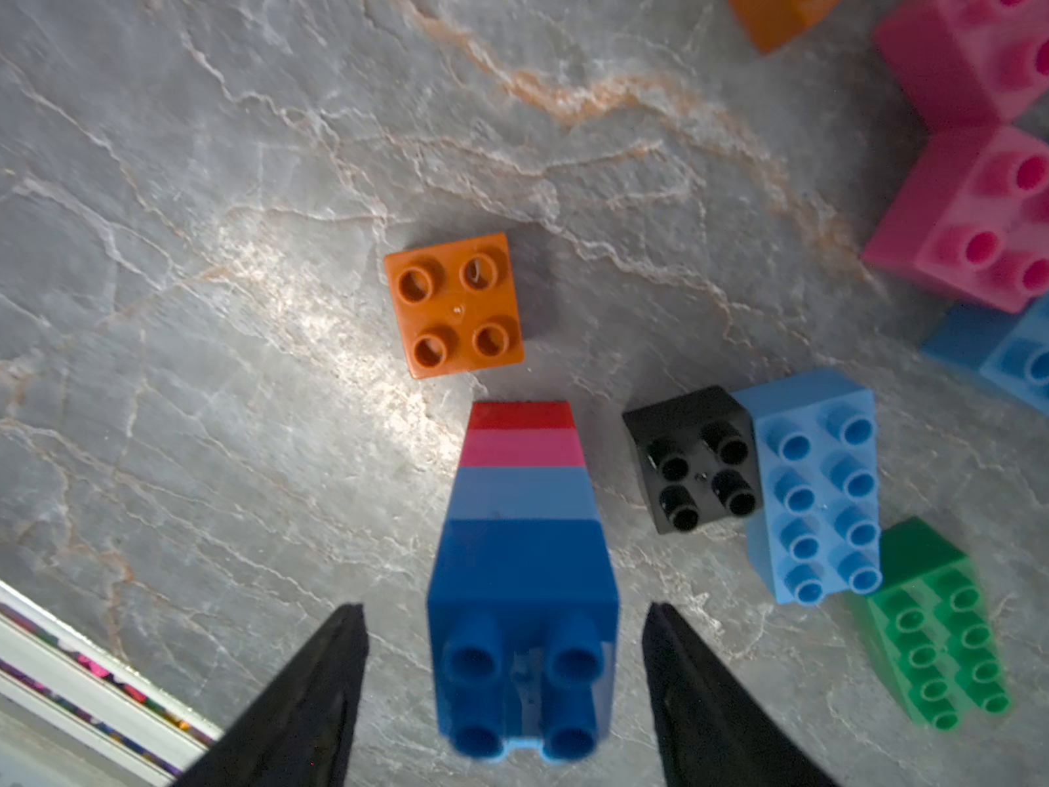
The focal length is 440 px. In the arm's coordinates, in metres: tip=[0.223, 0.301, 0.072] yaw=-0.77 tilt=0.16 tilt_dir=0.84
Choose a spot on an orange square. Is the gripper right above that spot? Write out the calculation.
Orange square: pixel (455, 304)
Spot straight below the gripper: (504, 634)
Gap right in the image ≈ -0.013 m
Gap up in the image ≈ 0.060 m
Image right, in the arm's axes = (cos(yaw), sin(yaw)) = (cos(-0.77), sin(-0.77)) = (0.718, -0.696)
Image up, in the arm's axes = (-sin(yaw), cos(yaw)) = (0.696, 0.718)
Move = gap right * image right + gap up * image up = -0.013 * (0.718, -0.696) + 0.060 * (0.696, 0.718) = (0.032, 0.052) m
Goal = tip + move = (0.223, 0.301) + (0.032, 0.052) = (0.255, 0.353) m
Distance to move = sqrt(0.032^2 + 0.052^2) = 0.061 m
Lined up (within 0.02 m)? 0.061 >= 0.02, so no
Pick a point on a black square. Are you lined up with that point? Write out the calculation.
Black square: pixel (692, 461)
Spot straight below the gripper: (504, 634)
Gap right in the image ≈ 0.054 m
Gap up in the image ≈ 0.019 m
Image right, in the arm's axes = (cos(yaw), sin(yaw)) = (cos(-0.77), sin(-0.77)) = (0.718, -0.696)
Image up, in the arm's axes = (-sin(yaw), cos(yaw)) = (0.696, 0.718)
Move = gap right * image right + gap up * image up = 0.054 * (0.718, -0.696) + 0.019 * (0.696, 0.718) = (0.052, -0.024) m
Goal = tip + move = (0.223, 0.301) + (0.052, -0.024) = (0.275, 0.277) m
Distance to move = sqrt(0.052^2 + (-0.024)^2) = 0.057 m
Lined up (within 0.02 m)? 0.057 >= 0.02, so no
